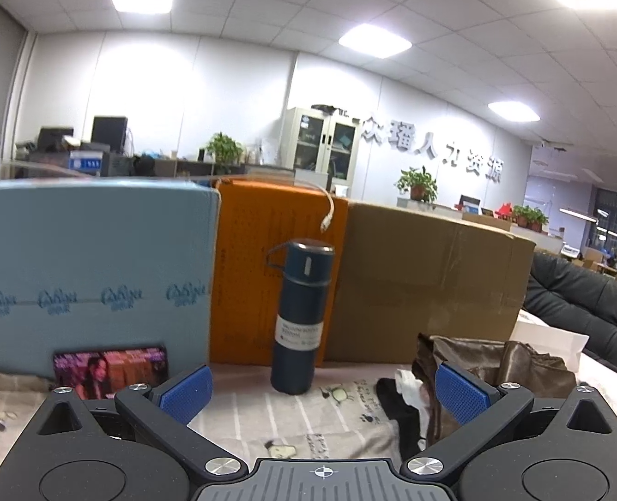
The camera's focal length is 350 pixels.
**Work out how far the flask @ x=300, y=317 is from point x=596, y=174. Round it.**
6.9 metres.

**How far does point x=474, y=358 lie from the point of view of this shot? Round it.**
0.4 metres.

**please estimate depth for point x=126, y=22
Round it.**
2.8 metres.

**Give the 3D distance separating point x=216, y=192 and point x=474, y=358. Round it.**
0.4 metres.

